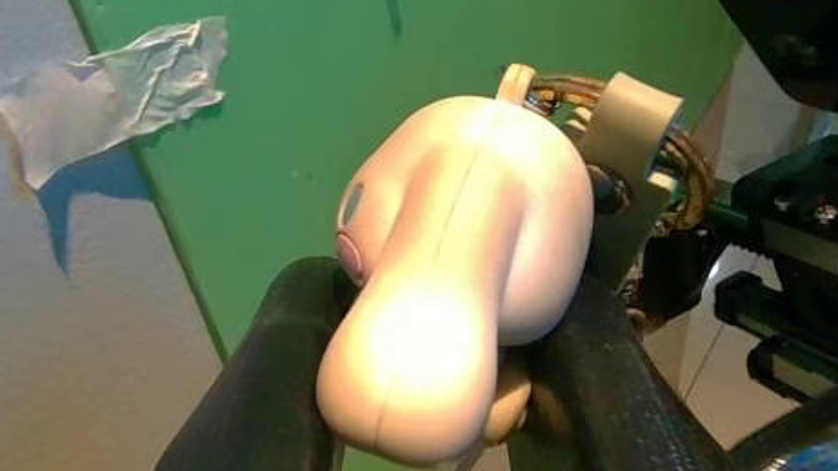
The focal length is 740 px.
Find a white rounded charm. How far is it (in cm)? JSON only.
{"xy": [453, 266], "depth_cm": 6.8}
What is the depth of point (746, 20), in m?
0.14
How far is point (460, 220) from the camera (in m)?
0.07
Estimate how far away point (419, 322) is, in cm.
6.6
